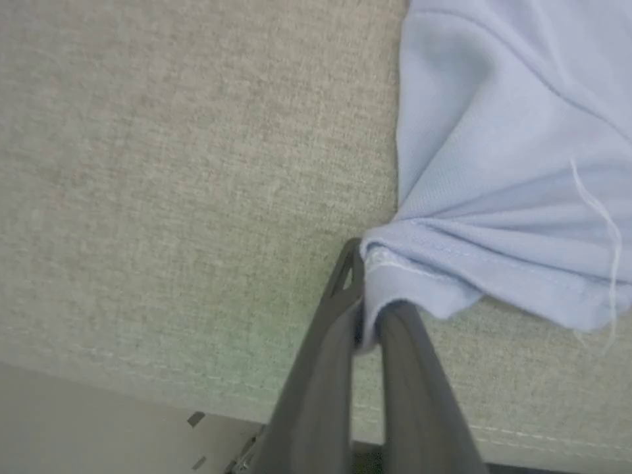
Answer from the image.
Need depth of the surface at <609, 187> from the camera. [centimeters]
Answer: 10.2 cm
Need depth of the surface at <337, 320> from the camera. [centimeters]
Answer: 7.4 cm
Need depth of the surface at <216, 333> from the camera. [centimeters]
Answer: 11.4 cm
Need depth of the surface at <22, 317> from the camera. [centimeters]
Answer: 11.8 cm
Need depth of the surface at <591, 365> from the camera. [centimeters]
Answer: 10.8 cm
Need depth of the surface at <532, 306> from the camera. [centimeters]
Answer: 10.4 cm
